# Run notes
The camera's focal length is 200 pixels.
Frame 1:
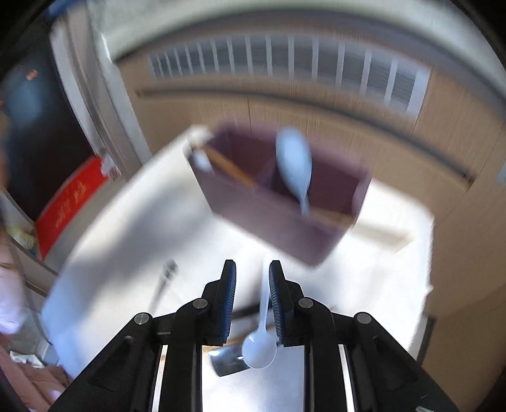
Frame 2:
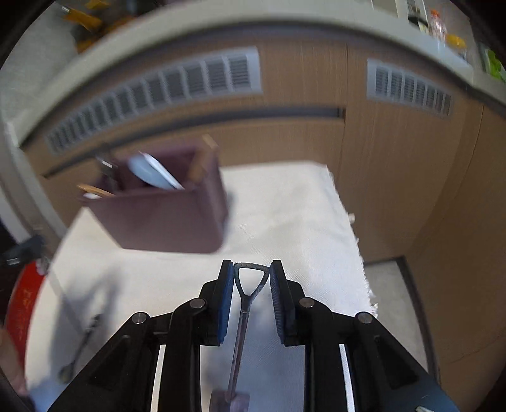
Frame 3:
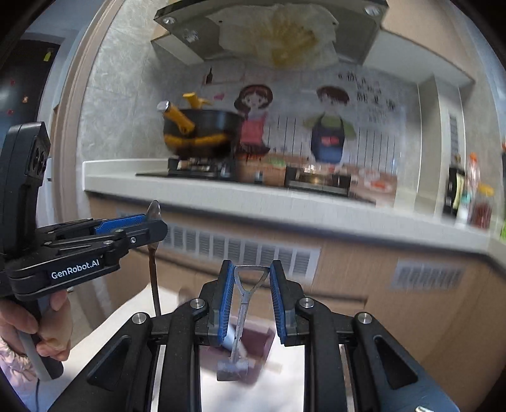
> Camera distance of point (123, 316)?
37.2 cm
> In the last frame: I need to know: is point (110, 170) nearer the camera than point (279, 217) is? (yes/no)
no
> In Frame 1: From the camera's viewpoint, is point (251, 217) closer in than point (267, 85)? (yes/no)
yes
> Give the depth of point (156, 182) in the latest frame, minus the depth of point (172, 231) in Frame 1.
14.4 cm
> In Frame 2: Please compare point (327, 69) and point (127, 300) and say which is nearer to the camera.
point (127, 300)
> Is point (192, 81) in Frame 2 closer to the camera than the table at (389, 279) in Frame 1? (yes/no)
no
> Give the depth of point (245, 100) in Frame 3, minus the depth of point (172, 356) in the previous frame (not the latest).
83.2 cm
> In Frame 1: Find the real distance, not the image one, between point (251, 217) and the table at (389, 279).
19.6 cm
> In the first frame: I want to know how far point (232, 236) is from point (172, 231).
9.2 cm
